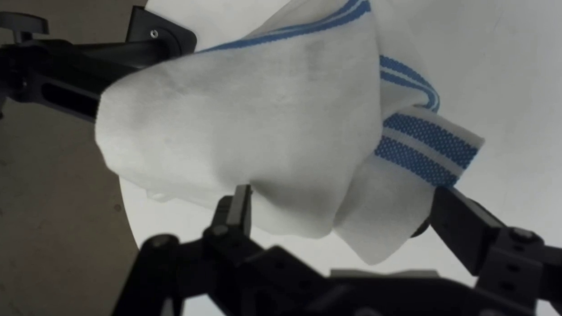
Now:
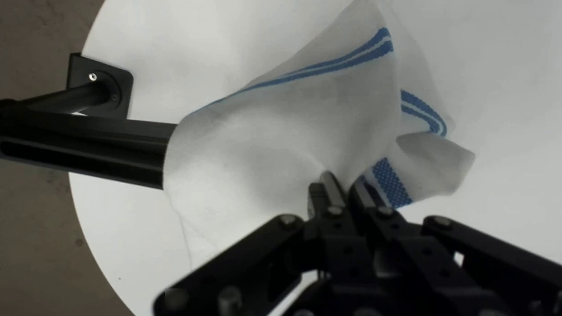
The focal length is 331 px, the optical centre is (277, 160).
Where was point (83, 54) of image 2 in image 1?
[147, 8]
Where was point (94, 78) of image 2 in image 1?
[155, 35]
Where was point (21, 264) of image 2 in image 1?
[63, 219]
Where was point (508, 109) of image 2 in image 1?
out of view
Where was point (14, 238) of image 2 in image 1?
[60, 194]
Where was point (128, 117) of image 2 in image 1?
hidden
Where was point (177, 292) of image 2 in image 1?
on the gripper
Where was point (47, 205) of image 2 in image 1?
[93, 167]
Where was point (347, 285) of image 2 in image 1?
on the gripper
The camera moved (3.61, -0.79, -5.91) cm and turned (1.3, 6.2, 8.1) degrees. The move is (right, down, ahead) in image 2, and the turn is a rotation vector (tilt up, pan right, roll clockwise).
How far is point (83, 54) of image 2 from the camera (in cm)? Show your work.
Same point in image 1: (147, 8)
Lens distortion: small
With the camera's turn undone = (147, 8) rotated by (-1.3, -6.2, -8.1) degrees = (84, 32)
Disparity in y = 32 - 54 = -22 px
Pixels from centre = 32 - 160 = -128 px
Depth = (focal length · move down - pixels from centre · move ahead) / disparity = (331 · (-0.79) - (-128) · (-5.91)) / (-22) = (-261.49 - 756.48) / (-22) = -1017.97 / (-22) = 46.3 cm
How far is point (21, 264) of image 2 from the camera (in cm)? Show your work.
Same point in image 1: (63, 219)
Lens distortion: small
With the camera's turn undone = (63, 219) rotated by (-1.3, -6.2, -8.1) degrees = (19, 267)
Disparity in y = 267 - 264 = 3 px, too small to triangulate
Depth ≈ 158.7 cm
